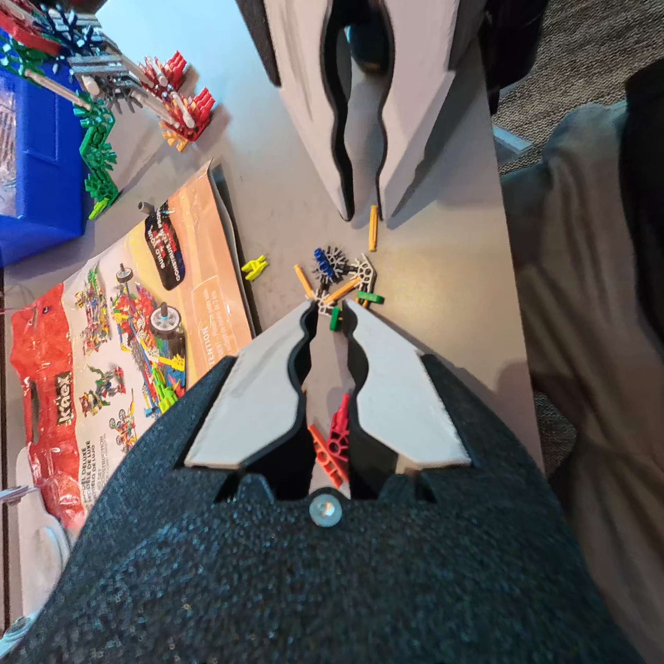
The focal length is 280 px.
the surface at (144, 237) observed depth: 22.9 cm.
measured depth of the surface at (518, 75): 18.4 cm.
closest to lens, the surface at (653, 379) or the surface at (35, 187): The surface at (653, 379).
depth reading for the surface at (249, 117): 20.3 cm.
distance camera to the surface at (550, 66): 71.9 cm.
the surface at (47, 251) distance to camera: 32.9 cm.
